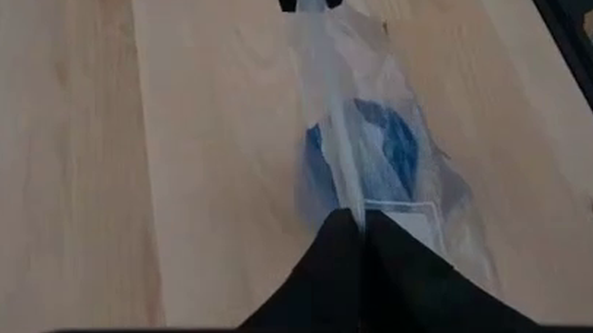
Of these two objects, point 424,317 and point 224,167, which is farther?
point 224,167

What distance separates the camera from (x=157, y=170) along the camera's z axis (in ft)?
0.853

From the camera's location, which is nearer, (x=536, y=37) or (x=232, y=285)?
(x=232, y=285)

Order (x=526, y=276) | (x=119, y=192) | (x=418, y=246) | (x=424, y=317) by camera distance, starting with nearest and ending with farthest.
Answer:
(x=424, y=317) → (x=418, y=246) → (x=526, y=276) → (x=119, y=192)

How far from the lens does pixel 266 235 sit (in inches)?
9.60

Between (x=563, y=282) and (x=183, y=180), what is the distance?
19.9cm

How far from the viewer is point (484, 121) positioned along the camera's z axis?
258 millimetres

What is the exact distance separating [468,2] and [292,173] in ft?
0.510

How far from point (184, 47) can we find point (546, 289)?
23.9 cm

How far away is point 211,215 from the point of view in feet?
0.818

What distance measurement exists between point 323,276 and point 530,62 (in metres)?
0.251

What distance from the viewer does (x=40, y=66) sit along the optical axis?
28.8 cm

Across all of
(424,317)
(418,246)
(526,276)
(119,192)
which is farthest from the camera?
(119,192)

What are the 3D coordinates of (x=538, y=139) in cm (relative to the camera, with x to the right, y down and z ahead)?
(13.2, -1.5, 25.3)

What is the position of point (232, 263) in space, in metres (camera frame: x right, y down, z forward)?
(-0.032, 0.048, 0.240)

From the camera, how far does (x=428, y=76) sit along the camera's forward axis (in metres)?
0.270

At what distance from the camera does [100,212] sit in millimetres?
254

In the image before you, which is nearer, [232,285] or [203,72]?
[232,285]

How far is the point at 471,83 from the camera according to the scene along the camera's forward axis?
10.52 inches

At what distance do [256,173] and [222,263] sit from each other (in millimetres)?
50

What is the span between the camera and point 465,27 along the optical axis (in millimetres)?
281

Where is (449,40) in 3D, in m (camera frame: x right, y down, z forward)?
(0.092, -0.076, 0.278)

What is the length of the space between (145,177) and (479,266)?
180 mm
